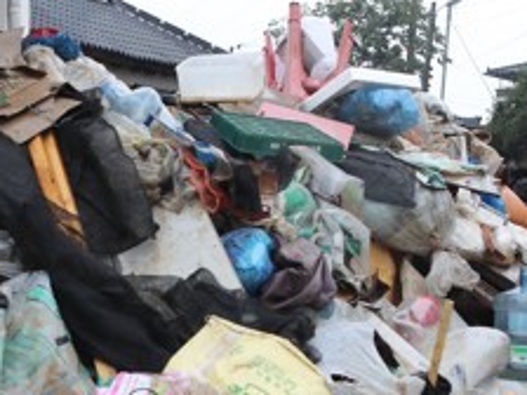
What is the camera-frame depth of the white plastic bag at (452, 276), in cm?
522.3
